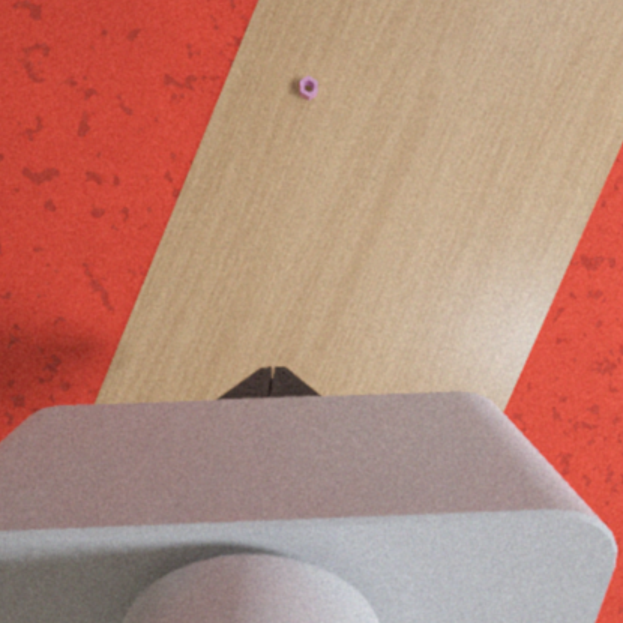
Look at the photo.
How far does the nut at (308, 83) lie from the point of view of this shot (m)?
0.244 m
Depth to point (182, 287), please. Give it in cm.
23.4 cm
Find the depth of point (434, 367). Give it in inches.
10.3 in
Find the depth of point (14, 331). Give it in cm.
21.9 cm
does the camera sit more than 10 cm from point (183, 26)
yes
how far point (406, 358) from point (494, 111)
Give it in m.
0.160 m
